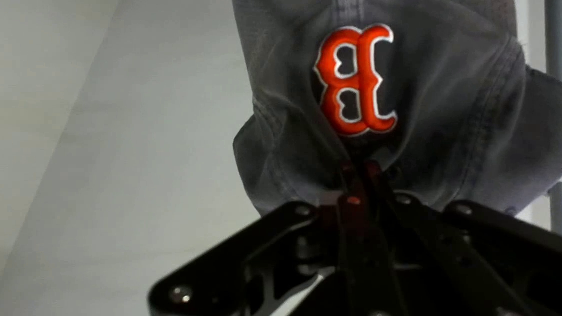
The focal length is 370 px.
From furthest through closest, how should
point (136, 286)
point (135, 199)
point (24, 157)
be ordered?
1. point (24, 157)
2. point (135, 199)
3. point (136, 286)

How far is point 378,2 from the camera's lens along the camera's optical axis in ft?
0.552

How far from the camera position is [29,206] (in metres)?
1.044

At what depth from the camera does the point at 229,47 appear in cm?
94.0

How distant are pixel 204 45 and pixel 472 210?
3.187 feet

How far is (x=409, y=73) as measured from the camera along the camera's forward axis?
0.560 feet

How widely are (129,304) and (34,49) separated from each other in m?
0.784

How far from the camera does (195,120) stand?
2.927 ft

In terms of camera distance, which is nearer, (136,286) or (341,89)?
(341,89)

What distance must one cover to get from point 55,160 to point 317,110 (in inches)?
43.86

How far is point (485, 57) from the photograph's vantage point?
170 millimetres

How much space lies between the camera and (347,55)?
0.557 feet

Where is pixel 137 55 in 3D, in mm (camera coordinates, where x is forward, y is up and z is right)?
(1122, 312, -435)

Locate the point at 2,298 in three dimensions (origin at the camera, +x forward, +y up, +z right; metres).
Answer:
(0.933, -0.347, -0.684)

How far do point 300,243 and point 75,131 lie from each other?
1.154m

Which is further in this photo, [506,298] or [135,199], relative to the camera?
[135,199]

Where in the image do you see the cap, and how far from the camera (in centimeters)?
(441, 72), 16.8 centimeters

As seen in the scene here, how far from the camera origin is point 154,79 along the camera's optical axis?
40.77 inches
